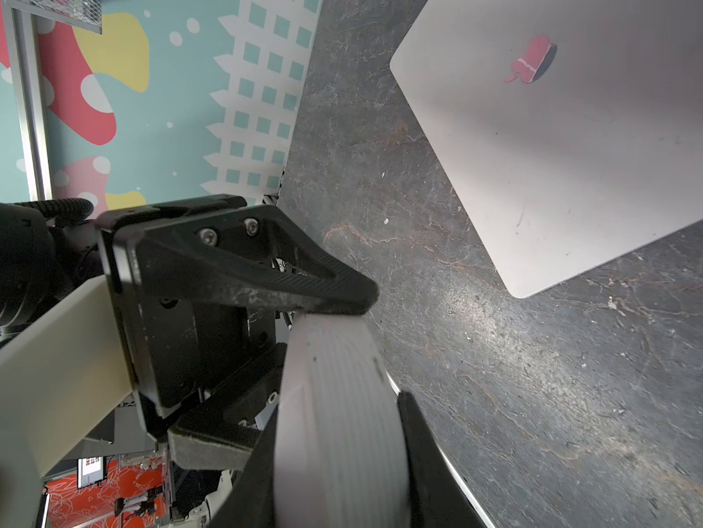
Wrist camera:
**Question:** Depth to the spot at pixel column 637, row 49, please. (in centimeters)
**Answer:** Approx. 20.2cm.

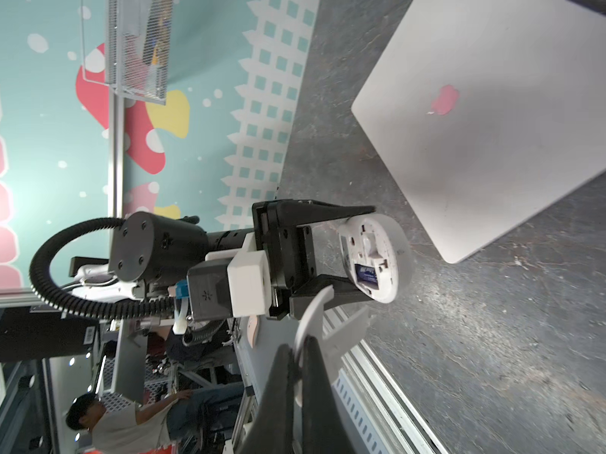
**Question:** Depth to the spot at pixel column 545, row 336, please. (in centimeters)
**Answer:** Approx. 24.0cm.

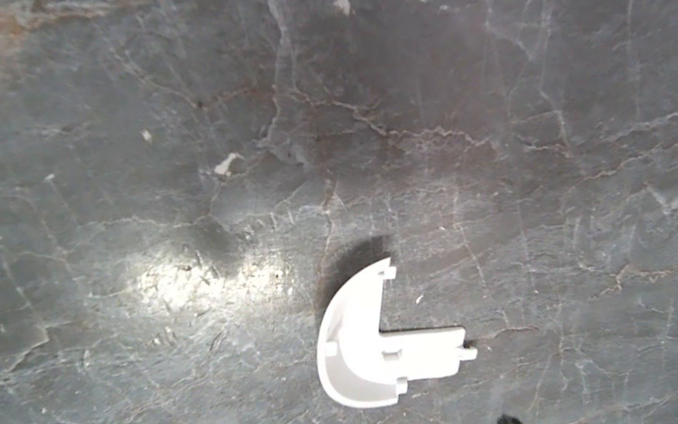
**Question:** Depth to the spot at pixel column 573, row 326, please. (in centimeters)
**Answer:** Approx. 15.4cm.

